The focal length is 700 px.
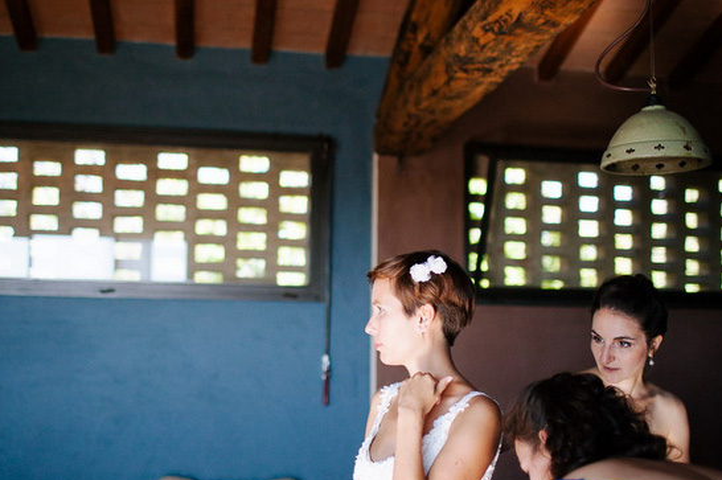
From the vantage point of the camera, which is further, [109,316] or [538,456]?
[109,316]

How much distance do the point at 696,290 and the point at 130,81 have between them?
145 inches

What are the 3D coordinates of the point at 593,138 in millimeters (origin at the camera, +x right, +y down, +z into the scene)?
(1460, -641, 4470)

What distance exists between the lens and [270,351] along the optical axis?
4.09 meters

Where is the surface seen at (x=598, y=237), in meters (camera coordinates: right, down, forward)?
(1.45, -0.02, 4.34)

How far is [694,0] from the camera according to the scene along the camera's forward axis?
412 centimetres

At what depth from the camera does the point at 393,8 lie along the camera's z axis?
4046 millimetres

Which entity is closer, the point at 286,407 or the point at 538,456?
the point at 538,456

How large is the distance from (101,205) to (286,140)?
1147 millimetres

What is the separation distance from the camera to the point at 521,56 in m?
2.61

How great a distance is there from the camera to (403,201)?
4.23m

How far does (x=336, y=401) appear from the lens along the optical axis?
412 centimetres

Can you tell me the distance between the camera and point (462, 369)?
4191 mm

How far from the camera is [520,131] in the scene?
440 centimetres

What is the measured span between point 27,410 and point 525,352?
2.92 metres

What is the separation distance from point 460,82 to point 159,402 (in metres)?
2.48

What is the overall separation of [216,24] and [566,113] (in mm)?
2228

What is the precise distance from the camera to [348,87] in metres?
4.33

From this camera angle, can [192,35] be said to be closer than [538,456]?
No

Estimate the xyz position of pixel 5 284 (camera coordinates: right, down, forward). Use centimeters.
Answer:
(-202, 26, 391)

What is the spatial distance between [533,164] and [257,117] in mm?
1715
